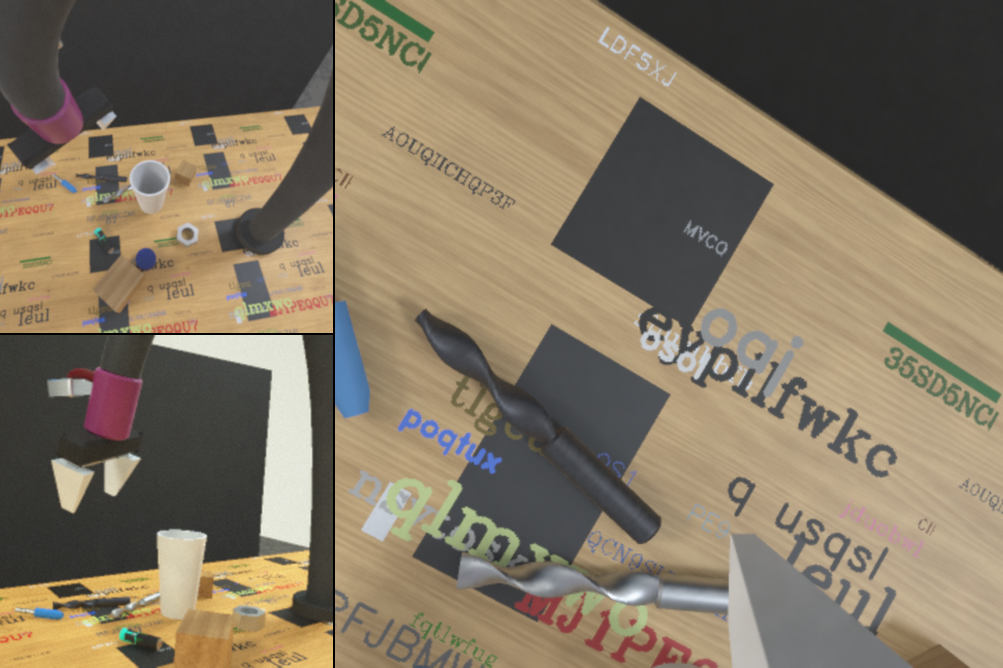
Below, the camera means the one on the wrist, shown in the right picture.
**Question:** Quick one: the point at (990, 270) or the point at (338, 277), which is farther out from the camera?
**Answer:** the point at (990, 270)

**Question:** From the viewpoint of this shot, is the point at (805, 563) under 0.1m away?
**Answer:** no

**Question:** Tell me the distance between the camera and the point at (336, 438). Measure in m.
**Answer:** about 0.279m

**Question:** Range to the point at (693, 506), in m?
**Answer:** about 0.302m

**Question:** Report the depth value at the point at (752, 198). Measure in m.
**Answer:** about 0.303m

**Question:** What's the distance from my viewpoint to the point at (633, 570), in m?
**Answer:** about 0.293m

